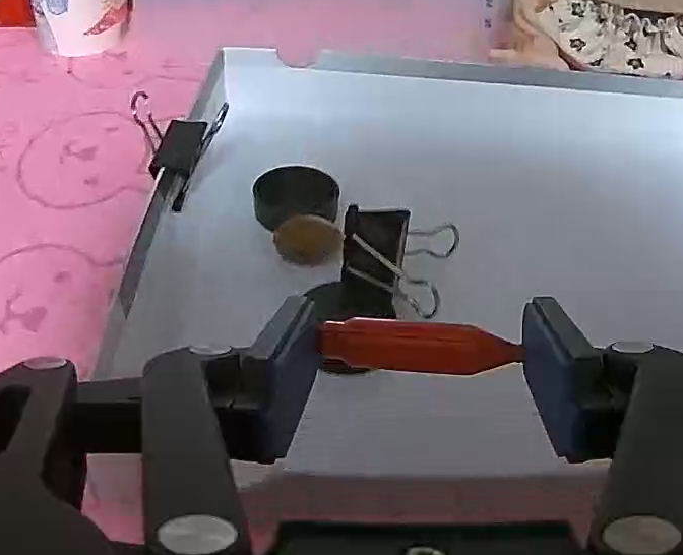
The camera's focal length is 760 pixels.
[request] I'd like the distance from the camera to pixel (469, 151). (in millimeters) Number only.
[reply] 337
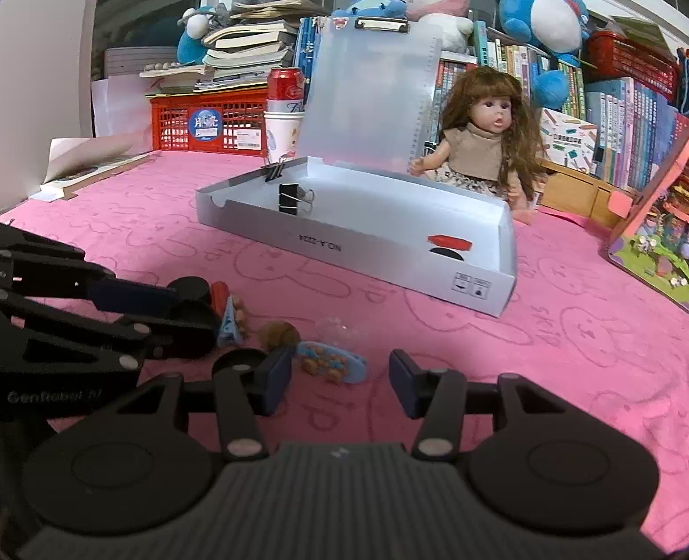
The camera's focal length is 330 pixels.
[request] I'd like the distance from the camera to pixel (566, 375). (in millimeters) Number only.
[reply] 177
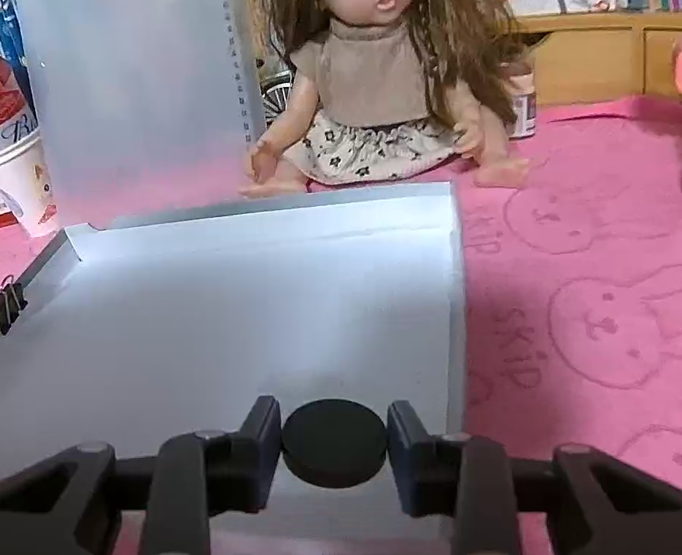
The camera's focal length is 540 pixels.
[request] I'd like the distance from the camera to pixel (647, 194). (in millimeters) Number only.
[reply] 331
